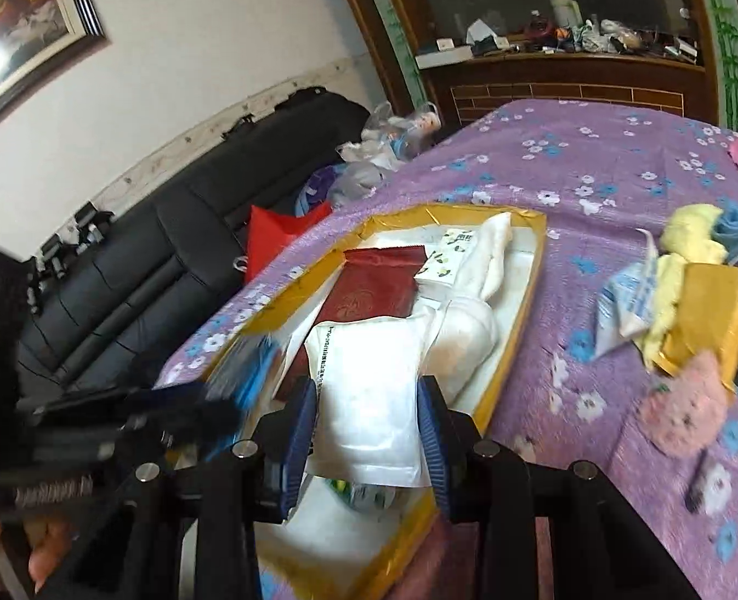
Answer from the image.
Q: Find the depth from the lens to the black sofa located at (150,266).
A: Approximately 903 mm
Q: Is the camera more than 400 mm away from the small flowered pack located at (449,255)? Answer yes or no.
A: No
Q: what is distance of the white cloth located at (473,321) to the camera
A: Approximately 187 mm
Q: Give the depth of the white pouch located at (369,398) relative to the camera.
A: Approximately 126 mm
